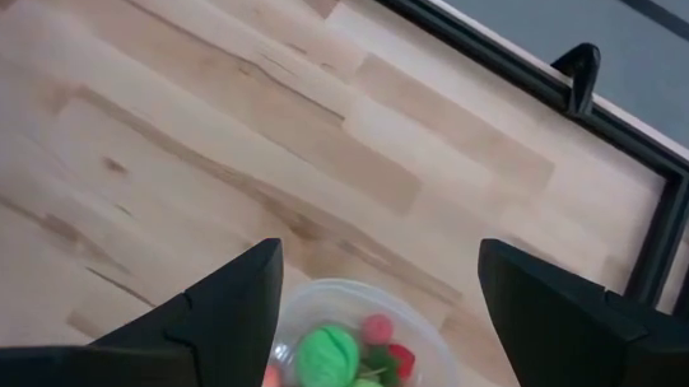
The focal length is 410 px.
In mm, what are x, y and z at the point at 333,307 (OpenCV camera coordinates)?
(-10, 98, 357)

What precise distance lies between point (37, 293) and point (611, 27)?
6.346 feet

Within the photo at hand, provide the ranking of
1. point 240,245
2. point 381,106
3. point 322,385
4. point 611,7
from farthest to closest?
point 611,7 → point 381,106 → point 240,245 → point 322,385

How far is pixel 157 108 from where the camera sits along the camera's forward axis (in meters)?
0.39

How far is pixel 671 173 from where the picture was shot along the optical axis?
431 millimetres

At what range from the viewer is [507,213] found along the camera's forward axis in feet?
1.35

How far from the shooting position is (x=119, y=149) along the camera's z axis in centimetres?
37.5

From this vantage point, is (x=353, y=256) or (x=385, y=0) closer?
(x=353, y=256)

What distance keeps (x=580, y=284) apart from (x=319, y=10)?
405 mm

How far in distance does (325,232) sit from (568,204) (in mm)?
252

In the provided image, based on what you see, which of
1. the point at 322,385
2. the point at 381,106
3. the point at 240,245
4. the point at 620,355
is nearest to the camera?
the point at 620,355

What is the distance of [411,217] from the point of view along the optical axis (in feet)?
1.31

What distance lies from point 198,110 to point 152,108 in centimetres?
4.1

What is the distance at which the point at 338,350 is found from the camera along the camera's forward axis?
324 millimetres

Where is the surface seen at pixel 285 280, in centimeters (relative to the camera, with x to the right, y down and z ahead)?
(-5.2, 7.8, 37.4)

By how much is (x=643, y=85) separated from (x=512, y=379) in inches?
64.40

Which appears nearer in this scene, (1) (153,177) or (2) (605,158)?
(1) (153,177)

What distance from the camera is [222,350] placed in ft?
0.22

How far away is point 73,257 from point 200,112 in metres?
0.17

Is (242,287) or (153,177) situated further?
(153,177)

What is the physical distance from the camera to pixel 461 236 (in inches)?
15.81

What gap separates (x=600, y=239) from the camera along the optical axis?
0.42 metres

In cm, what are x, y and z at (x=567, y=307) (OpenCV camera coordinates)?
(3.9, 2.0, 7.2)
